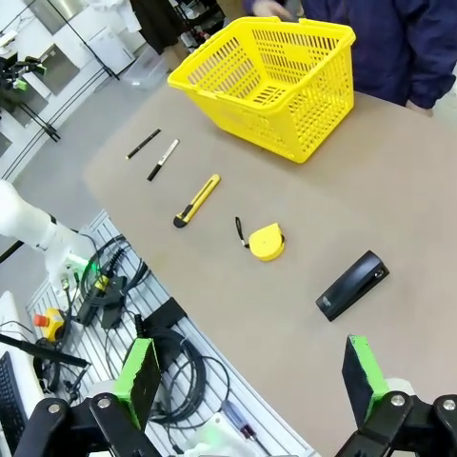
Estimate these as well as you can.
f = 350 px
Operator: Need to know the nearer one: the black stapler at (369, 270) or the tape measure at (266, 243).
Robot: The black stapler is in front.
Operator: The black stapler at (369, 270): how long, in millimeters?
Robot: Around 111 millimeters long.
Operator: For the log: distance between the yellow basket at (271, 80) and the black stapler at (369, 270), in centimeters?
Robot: Roughly 59.0 centimeters.
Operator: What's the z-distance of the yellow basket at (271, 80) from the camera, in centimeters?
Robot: 83.0 centimeters from the camera.
